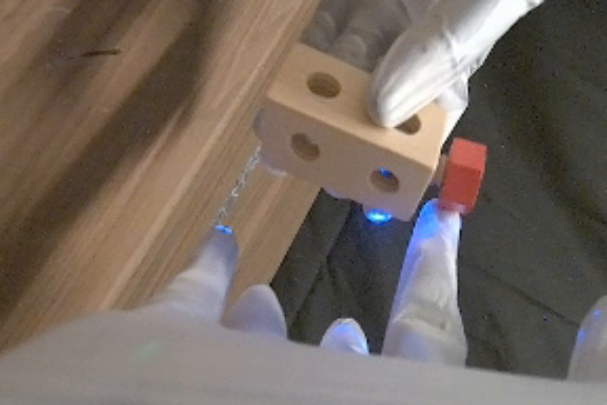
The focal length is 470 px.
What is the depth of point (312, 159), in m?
0.149
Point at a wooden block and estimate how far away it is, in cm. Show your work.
Pixel: (369, 161)
Opposite edges: (267, 95), (432, 170)
Apparent span = √((432 − 267)² + (170 − 95)²) = 181 px
True span ≈ 5.3 cm
Depth = focal length × true span / apparent span = 470 × 5.3 / 181 = 13.8 cm
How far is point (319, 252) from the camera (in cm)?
65.7
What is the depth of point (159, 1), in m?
0.215
